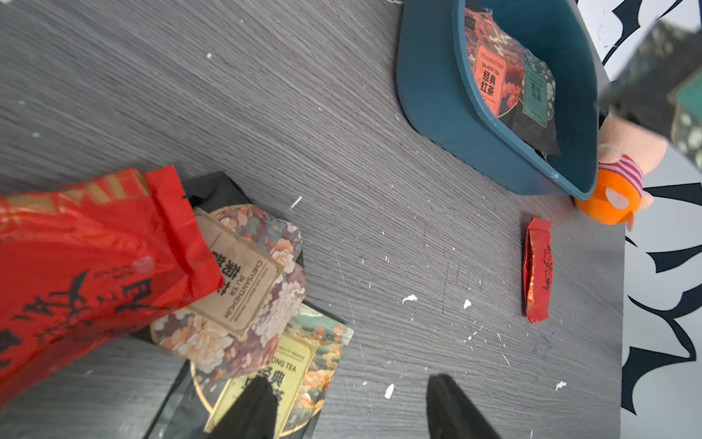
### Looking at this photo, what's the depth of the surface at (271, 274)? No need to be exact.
153 millimetres

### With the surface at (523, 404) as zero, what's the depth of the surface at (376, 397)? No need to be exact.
-124 millimetres

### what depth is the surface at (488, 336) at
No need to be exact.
293 millimetres

